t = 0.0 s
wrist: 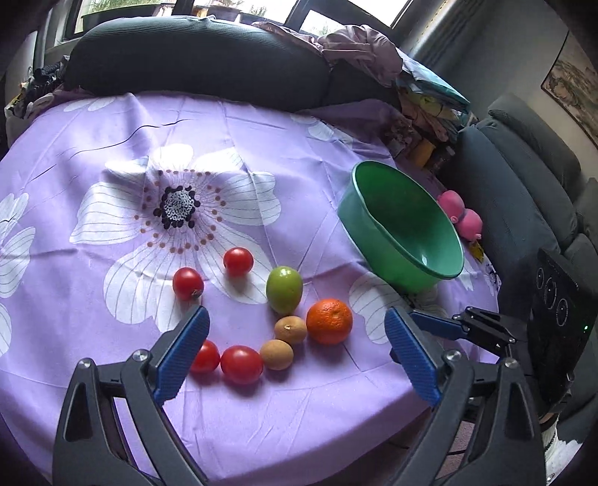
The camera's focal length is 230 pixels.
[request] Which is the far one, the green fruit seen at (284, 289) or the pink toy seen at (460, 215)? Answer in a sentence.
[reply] Of the green fruit seen at (284, 289) and the pink toy seen at (460, 215), the one with the larger depth is the pink toy.
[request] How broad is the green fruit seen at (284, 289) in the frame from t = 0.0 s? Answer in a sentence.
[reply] Width-wise, the green fruit seen at (284, 289) in the frame from t = 0.0 s comes in at 0.034 m.
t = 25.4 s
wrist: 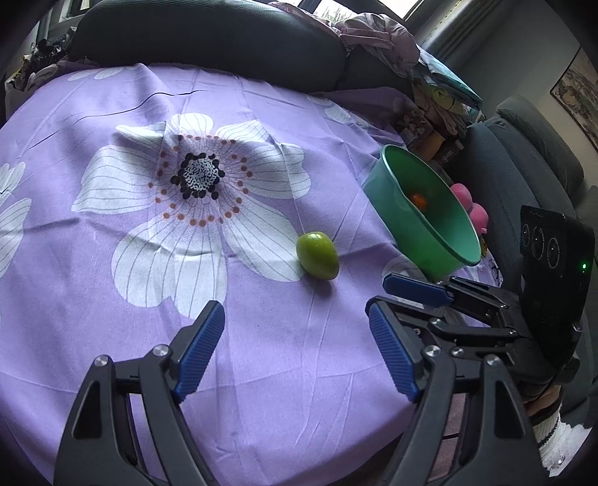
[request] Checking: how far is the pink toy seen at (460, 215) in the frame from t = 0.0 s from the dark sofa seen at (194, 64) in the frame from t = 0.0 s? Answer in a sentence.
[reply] The pink toy seen at (460, 215) in the frame from t = 0.0 s and the dark sofa seen at (194, 64) in the frame from t = 0.0 s sit about 0.809 m from each other.
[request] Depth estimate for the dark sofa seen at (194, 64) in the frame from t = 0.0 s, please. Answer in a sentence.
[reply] Seen from the camera, the dark sofa seen at (194, 64) in the frame from t = 0.0 s lies at a depth of 0.370 m.
